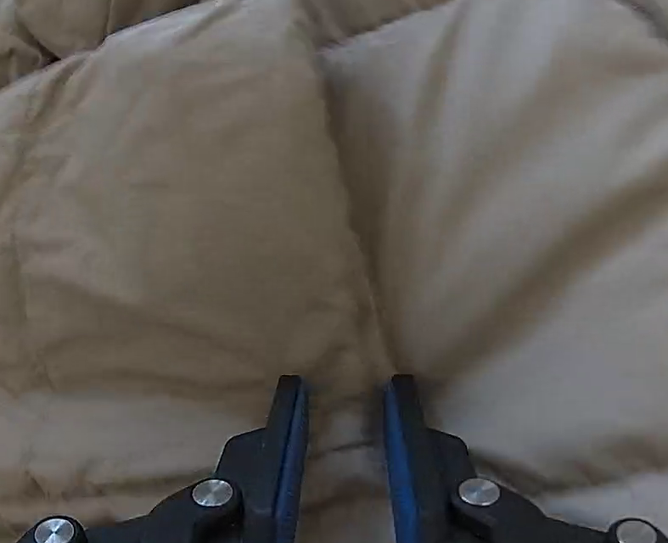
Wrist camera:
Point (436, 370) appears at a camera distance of 103 mm.
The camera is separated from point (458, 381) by 101 mm.
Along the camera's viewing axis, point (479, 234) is 101 mm out.
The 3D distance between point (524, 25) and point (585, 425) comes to 89 mm.
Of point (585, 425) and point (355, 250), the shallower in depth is point (585, 425).
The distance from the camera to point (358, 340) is 106 mm.
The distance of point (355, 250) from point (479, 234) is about 26 mm.
